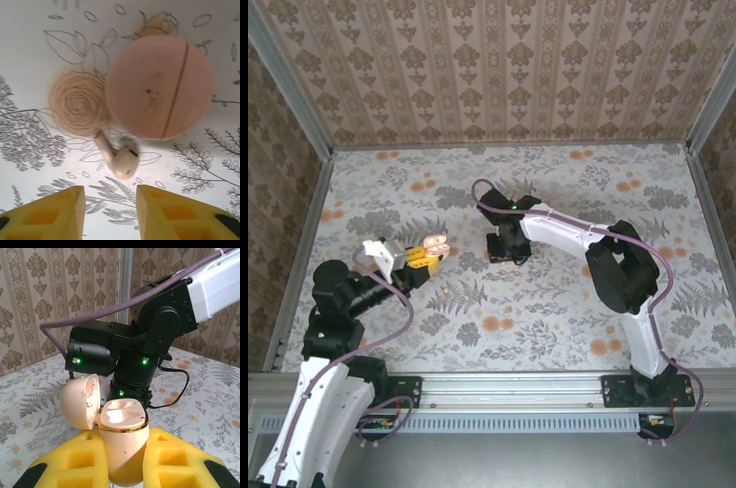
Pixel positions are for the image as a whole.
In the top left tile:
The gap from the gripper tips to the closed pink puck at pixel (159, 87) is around 5.5 centimetres.
